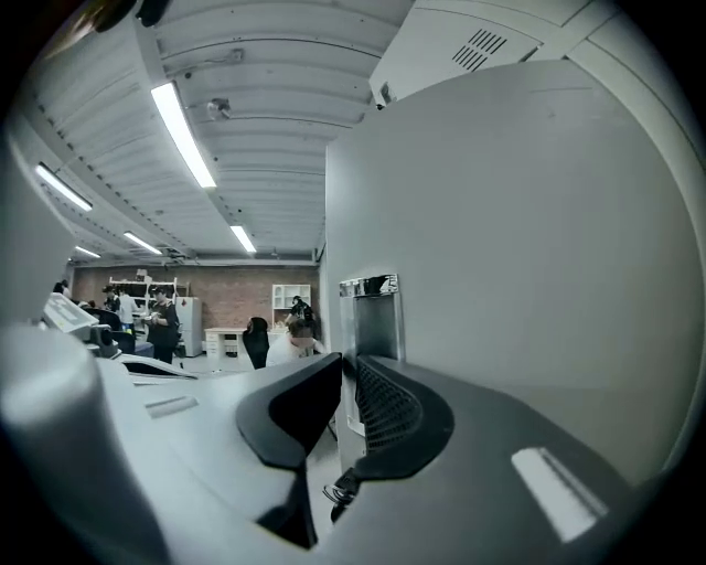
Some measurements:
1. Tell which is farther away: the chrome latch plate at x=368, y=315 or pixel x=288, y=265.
pixel x=288, y=265
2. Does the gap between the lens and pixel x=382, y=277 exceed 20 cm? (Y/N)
N.
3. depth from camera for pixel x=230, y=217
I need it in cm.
251.2
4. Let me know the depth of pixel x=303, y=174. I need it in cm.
197.3
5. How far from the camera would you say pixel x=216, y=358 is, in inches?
124.4
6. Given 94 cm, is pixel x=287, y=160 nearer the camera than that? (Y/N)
N.
